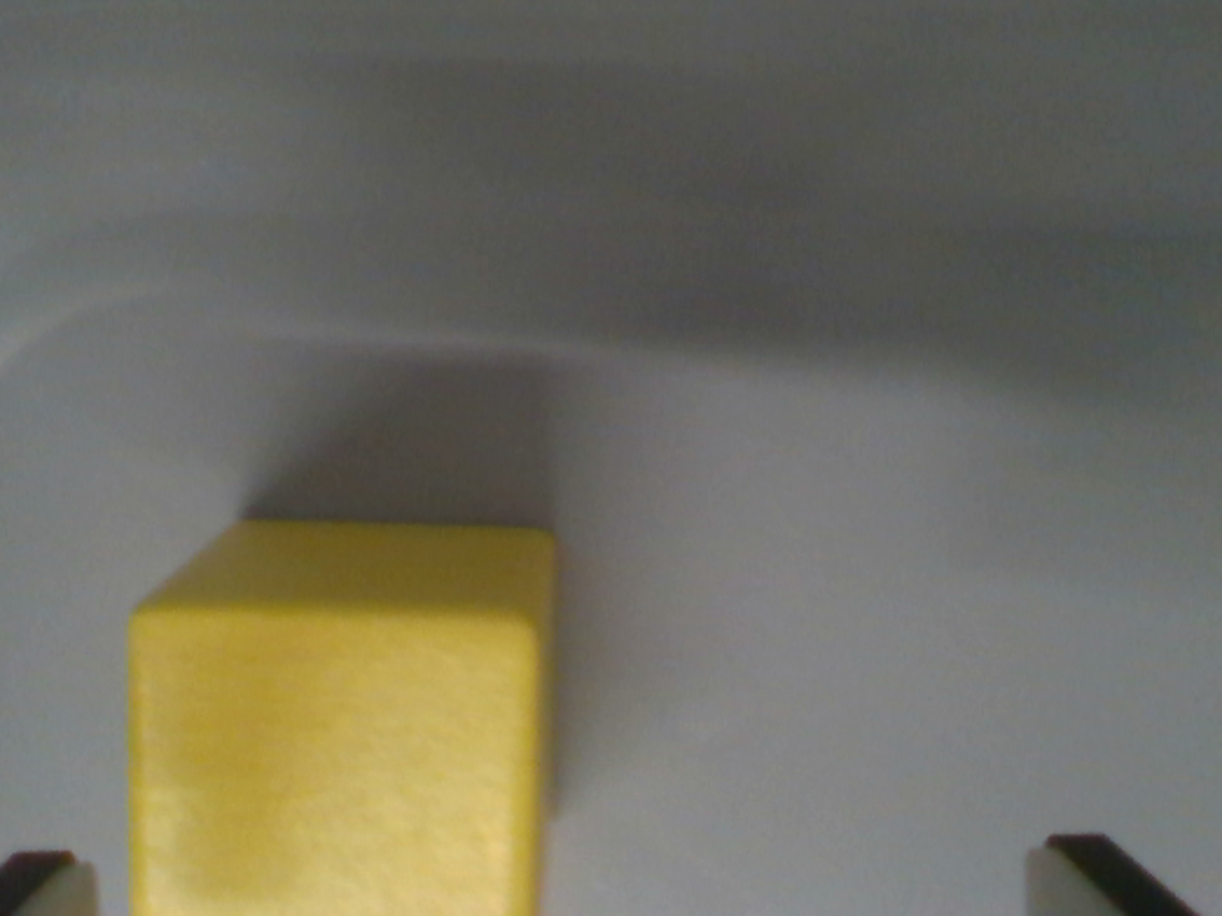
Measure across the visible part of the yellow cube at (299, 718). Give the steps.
Real size ≈ 4.4 cm
Edges: (132, 718), (545, 718)
Apparent size = 545 - 132 = 413 px
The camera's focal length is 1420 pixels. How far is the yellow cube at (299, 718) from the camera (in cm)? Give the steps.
Depth = focal length × real size / apparent size = 1420 × 4.4 / 413 = 15.1 cm
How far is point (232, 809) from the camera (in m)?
0.154
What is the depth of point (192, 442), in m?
0.201
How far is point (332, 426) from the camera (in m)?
0.200
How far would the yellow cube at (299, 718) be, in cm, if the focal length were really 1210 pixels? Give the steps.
Depth = focal length × real size / apparent size = 1210 × 4.4 / 413 = 12.9 cm
